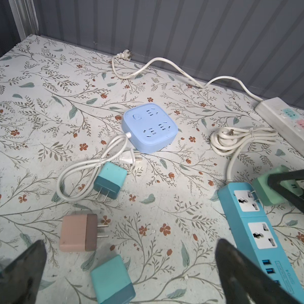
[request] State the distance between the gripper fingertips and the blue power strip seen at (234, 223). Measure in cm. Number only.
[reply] 25.3
